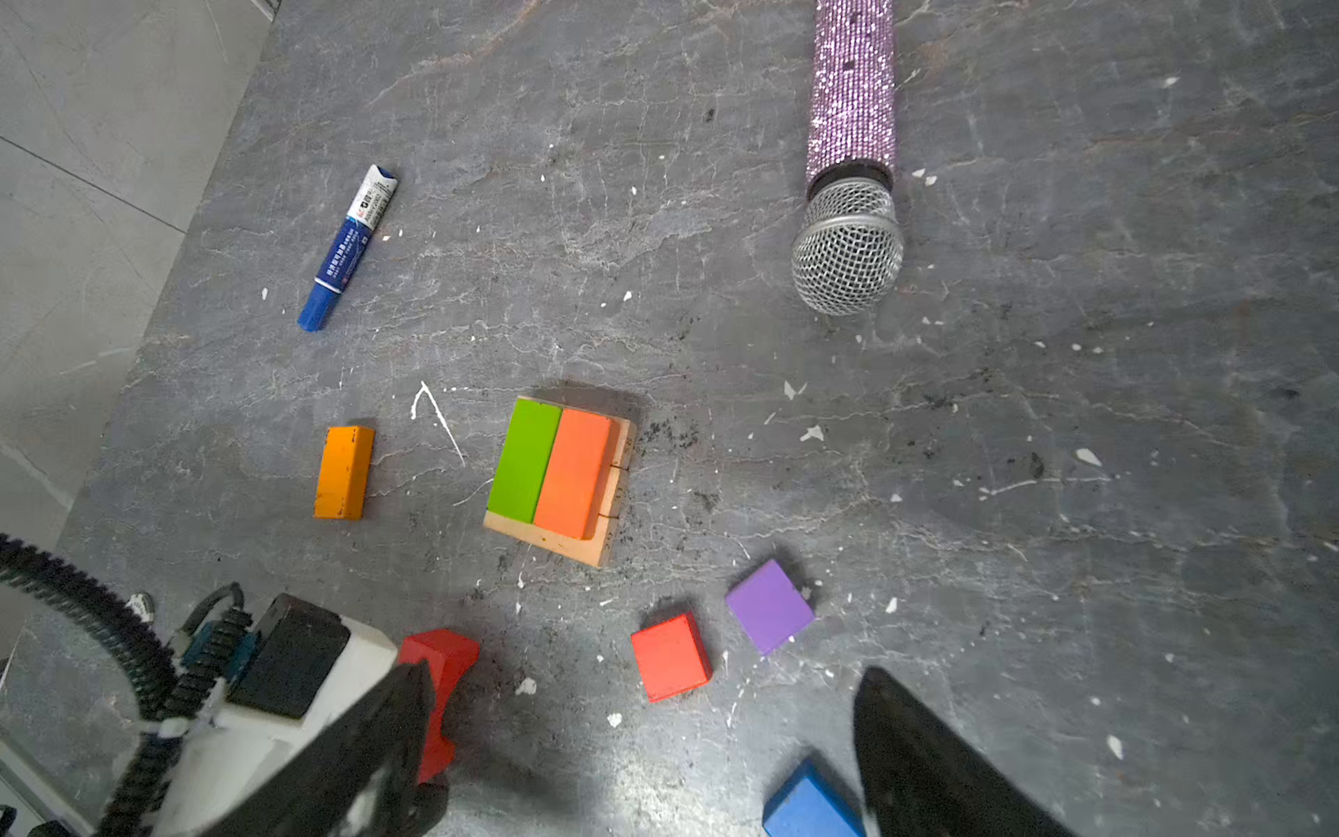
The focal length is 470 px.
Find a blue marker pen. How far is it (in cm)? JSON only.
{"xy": [379, 184], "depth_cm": 36.0}
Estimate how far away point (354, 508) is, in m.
0.31
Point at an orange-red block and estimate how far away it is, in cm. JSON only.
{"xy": [588, 434], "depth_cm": 24.5}
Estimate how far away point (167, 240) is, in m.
0.51
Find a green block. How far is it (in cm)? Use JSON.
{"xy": [518, 480], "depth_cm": 25.1}
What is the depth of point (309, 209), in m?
0.41
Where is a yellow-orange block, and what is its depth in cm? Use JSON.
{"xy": [341, 486], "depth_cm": 30.7}
